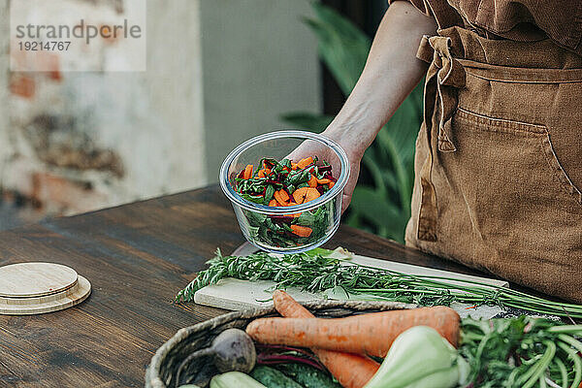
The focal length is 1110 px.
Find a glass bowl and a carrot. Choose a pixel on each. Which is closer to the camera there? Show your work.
Glass bowl: at (283, 217), depth ≈ 126.4 cm
Carrot: at (355, 330), depth ≈ 101.8 cm
Compare the depths: 101.8 < 126.4
Closer: carrot
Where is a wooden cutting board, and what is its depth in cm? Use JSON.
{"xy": [264, 287], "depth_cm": 132.6}
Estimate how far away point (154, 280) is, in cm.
137.2
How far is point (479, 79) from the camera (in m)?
1.324
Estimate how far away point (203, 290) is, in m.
1.307
